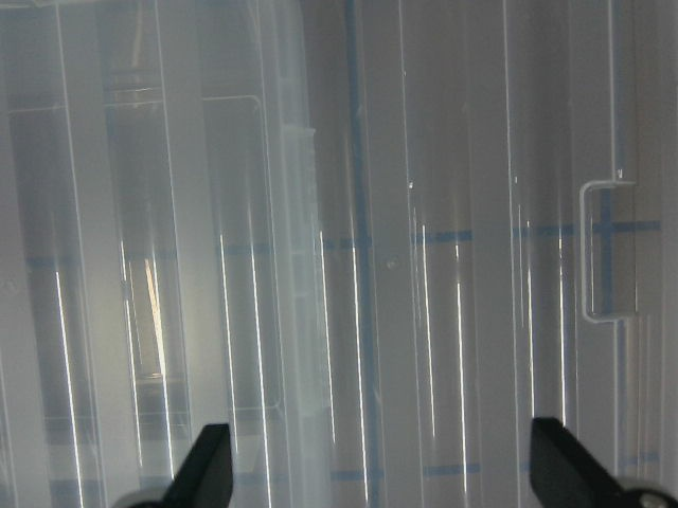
[INFO] camera-to-surface at <448, 320> distance: 49.1 cm
[INFO] the surface at <109, 424> / the surface at <338, 123> distance: 37.7 cm
[INFO] range to the surface at <109, 424>: 49.5 cm
